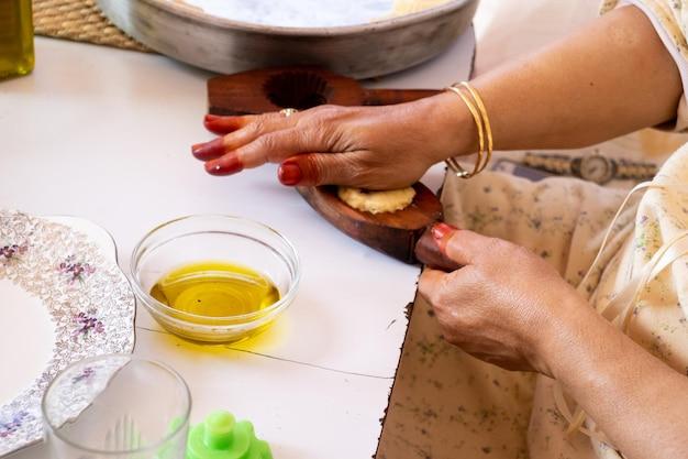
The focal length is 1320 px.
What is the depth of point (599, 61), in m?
0.919
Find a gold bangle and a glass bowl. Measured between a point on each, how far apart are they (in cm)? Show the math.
Gold bangle: at (480, 128), depth: about 89.8 cm
Glass bowl: at (214, 248), depth: about 82.3 cm
Gap across the image: about 19.2 cm
Depth gap = 89.8 - 82.3 = 7.5 cm
Distance = sqrt(gap across the image^2 + depth gap^2) = sqrt(19.2^2 + 7.5^2) = 20.6 cm
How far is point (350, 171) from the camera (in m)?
0.853
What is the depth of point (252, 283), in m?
0.801
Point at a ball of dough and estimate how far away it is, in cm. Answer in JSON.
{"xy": [377, 199], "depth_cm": 85.0}
